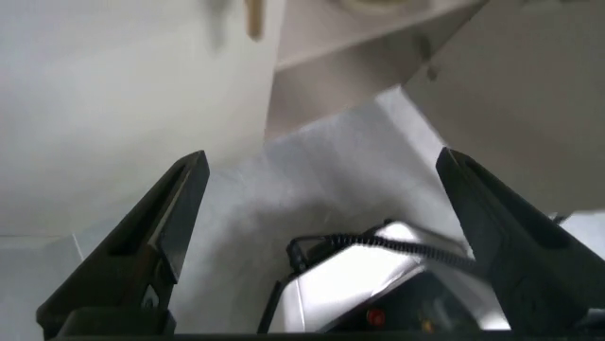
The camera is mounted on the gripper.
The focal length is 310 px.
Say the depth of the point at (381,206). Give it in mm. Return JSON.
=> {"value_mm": 768}
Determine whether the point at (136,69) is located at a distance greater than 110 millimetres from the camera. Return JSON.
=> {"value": true}
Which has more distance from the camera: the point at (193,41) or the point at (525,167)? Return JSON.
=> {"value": "point at (525,167)"}
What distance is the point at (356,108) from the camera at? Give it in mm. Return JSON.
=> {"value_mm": 786}
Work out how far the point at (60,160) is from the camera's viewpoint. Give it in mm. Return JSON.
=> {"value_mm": 287}
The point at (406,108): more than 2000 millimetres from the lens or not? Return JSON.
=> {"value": false}
